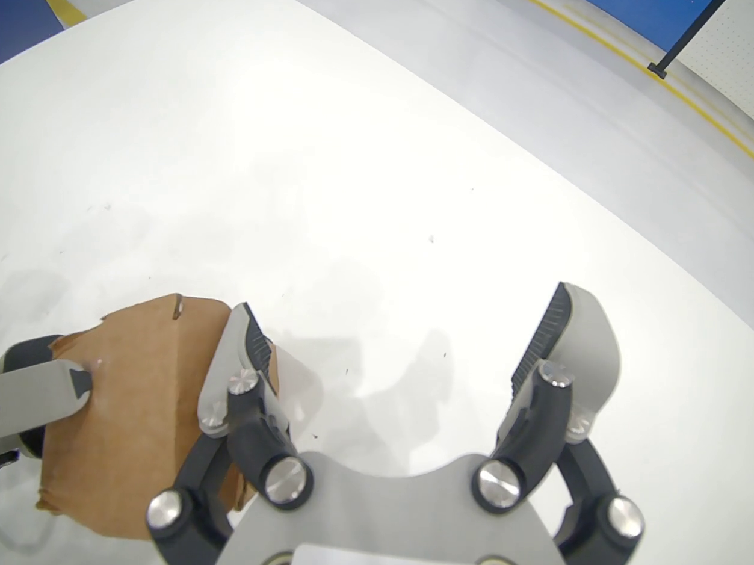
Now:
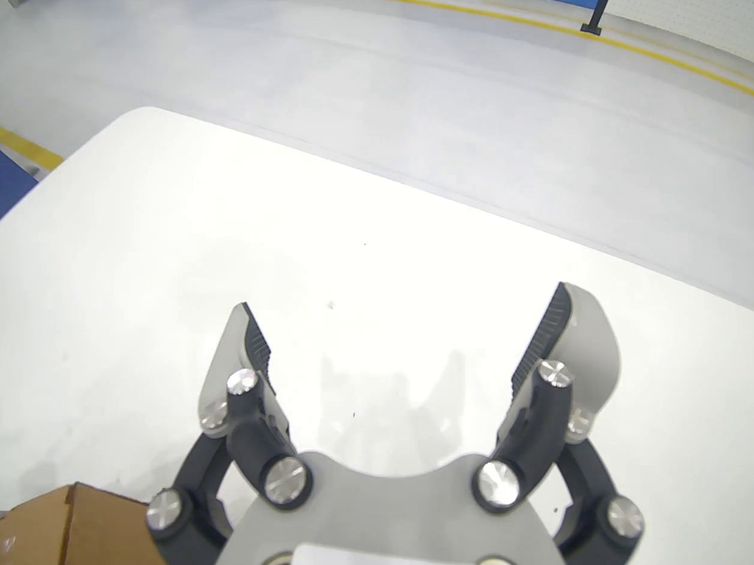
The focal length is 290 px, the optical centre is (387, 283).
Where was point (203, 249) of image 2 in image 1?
[294, 139]
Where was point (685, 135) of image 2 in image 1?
[711, 200]
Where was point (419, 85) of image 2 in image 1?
[483, 66]
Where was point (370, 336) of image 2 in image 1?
[468, 282]
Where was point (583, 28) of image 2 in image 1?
[650, 67]
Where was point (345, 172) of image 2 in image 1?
[456, 111]
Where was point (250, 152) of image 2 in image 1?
[356, 56]
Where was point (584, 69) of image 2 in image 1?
[640, 106]
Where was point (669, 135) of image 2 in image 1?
[698, 195]
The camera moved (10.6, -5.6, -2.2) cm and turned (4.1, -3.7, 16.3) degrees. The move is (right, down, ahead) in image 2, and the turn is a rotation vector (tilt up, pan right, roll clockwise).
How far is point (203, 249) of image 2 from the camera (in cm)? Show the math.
Match in image 1: (294, 139)
Lens distortion: too large to triangulate
Depth by eye ≈ 32.8 cm
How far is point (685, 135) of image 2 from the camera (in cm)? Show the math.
Match in image 1: (711, 200)
Lens distortion: too large to triangulate
Depth by eye ≈ 142.5 cm
